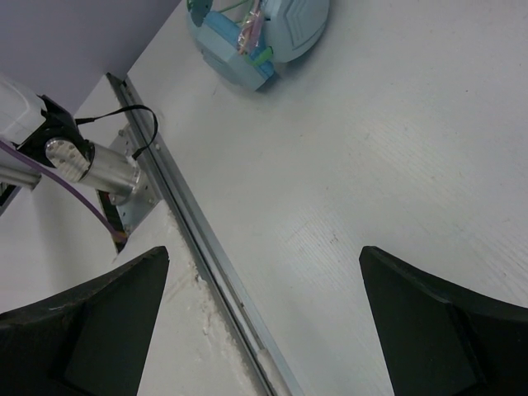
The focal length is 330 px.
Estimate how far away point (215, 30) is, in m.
0.372
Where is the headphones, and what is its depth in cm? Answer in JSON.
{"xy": [277, 30], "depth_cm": 34.7}
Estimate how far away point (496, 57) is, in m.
0.285
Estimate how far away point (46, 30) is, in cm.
58.6
